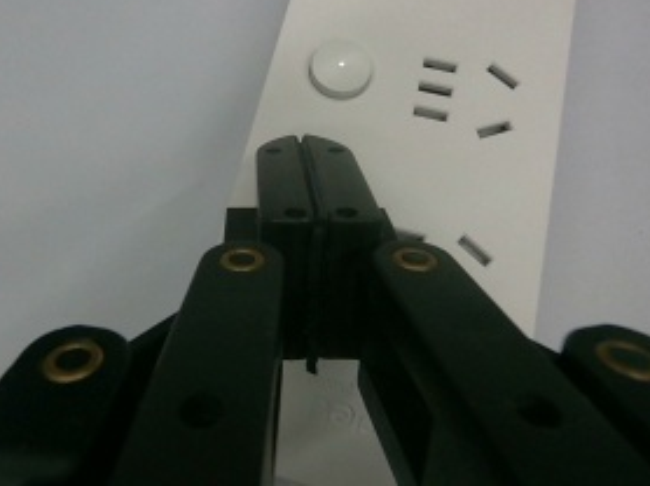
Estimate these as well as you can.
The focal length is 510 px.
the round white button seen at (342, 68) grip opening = 1.4 centimeters
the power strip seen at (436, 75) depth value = 11.8 centimeters
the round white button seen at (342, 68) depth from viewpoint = 11.9 centimeters
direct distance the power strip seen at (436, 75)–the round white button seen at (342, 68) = 2.2 centimeters
